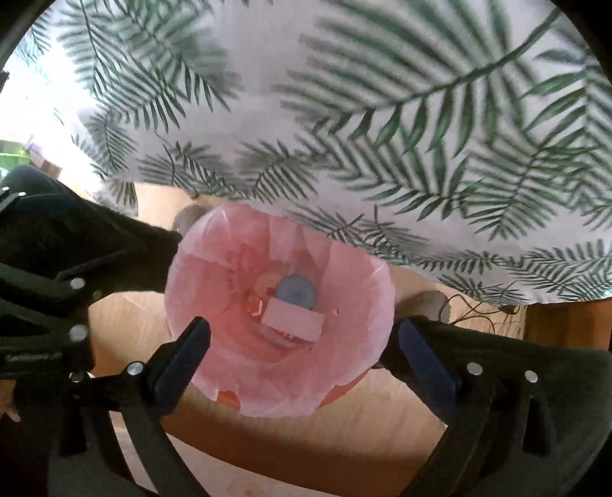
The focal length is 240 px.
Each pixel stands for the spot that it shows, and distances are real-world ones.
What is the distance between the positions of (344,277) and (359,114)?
31.7 cm

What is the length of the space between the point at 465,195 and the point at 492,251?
0.279 ft

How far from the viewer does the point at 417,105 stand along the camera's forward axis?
7.7 cm

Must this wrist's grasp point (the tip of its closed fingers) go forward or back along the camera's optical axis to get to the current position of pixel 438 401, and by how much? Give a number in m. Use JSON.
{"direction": "back", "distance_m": 0.067}

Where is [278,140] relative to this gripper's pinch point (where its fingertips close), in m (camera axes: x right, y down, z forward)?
(-0.018, -0.113, 0.016)

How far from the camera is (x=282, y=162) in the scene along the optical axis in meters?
0.171

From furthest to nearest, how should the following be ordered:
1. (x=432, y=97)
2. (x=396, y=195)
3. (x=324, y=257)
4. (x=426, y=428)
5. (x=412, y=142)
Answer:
(x=426, y=428) → (x=324, y=257) → (x=396, y=195) → (x=412, y=142) → (x=432, y=97)

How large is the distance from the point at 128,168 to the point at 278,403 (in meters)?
0.366

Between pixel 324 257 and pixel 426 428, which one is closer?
pixel 324 257

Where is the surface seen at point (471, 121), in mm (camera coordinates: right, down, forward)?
(71, -56, 69)

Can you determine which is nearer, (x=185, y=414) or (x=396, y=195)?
(x=396, y=195)

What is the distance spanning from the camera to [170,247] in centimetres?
39.0

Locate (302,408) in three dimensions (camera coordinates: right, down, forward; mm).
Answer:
(-1, 198, 255)

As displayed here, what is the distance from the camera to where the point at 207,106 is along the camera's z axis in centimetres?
12.6

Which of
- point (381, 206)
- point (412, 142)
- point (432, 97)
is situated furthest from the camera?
point (381, 206)

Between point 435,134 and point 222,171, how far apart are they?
194 mm

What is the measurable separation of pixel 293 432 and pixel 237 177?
2.041 ft

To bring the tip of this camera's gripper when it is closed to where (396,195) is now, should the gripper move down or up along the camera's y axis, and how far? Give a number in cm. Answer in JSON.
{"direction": "up", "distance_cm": 7.7}

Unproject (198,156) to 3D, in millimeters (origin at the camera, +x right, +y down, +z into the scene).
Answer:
(-100, -94, 198)

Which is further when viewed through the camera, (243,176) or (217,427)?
(217,427)

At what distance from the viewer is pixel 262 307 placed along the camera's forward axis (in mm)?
496

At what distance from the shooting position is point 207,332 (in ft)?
0.333

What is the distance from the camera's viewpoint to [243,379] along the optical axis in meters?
0.312

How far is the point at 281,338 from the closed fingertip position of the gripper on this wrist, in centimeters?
37.7

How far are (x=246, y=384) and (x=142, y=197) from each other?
698mm

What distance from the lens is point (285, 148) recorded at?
0.152 meters

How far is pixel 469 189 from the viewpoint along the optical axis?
0.109m
